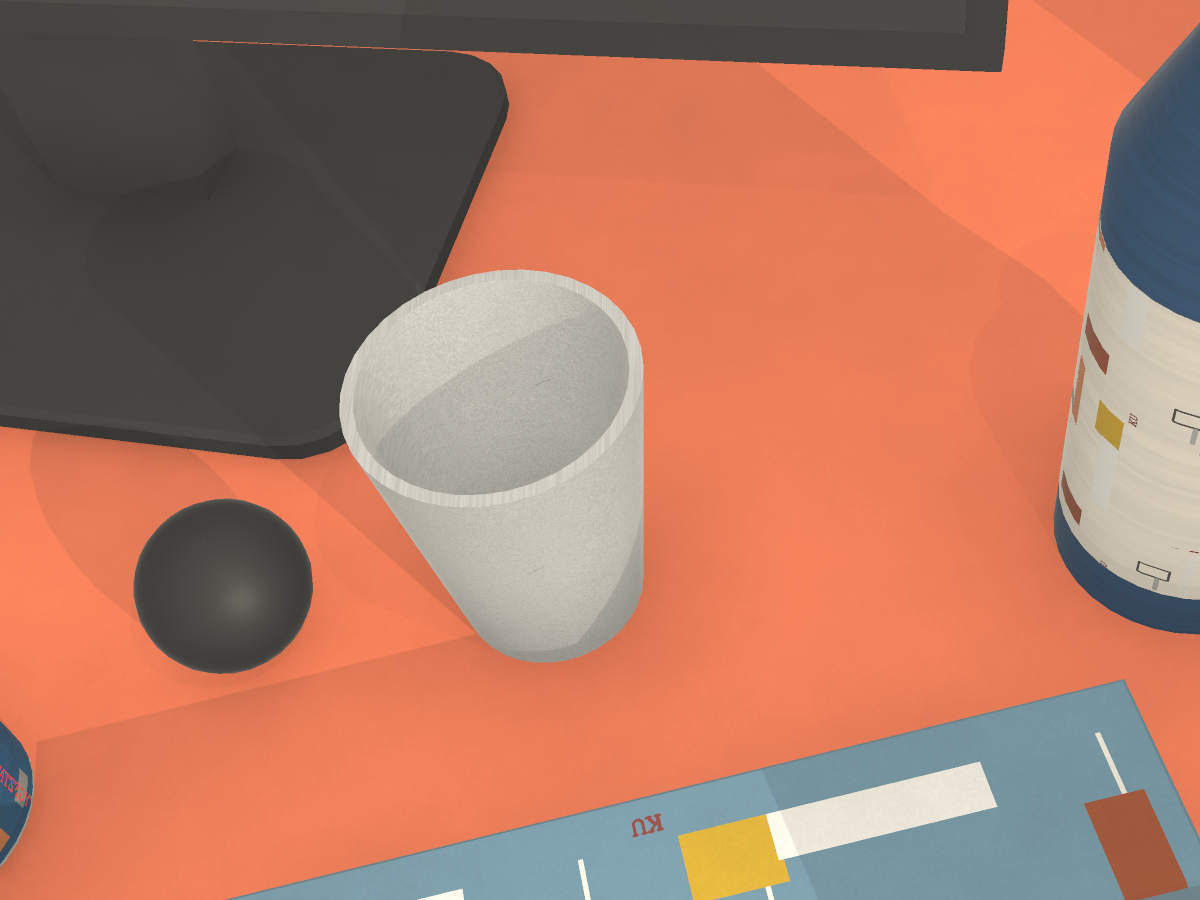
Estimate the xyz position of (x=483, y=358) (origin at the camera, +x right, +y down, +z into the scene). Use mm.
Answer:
(-27, -22, 356)

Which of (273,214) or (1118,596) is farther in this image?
(273,214)

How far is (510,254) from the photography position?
1.509ft

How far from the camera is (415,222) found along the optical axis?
46.0 centimetres

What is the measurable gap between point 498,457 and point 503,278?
0.06 metres

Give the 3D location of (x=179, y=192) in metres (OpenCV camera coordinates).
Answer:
(-0.134, -0.082, 0.482)

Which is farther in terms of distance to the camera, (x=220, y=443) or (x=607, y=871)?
(x=220, y=443)

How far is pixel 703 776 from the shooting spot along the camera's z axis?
0.35m

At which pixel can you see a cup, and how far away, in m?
[507,423], 0.371 m

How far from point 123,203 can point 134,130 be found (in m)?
0.03

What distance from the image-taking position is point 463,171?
0.47 metres

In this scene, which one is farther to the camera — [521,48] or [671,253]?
[671,253]

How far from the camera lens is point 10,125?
52.1 centimetres

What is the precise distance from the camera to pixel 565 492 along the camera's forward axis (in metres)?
0.31

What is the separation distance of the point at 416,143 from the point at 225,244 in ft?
0.23

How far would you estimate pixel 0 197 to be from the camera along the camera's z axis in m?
0.50

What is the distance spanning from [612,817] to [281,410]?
17.2 cm

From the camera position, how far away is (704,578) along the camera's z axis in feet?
1.24
